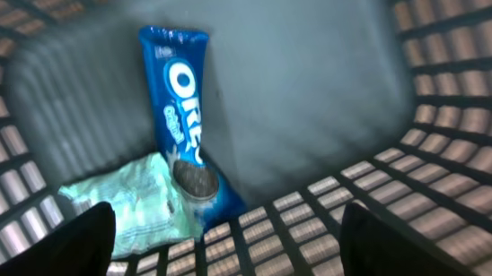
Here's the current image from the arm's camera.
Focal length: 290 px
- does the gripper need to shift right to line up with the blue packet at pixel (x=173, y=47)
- No.
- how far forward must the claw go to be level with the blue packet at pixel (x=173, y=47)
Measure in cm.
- 18 cm.
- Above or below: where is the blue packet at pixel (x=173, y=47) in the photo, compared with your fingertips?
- Above.
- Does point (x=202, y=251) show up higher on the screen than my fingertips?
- No.
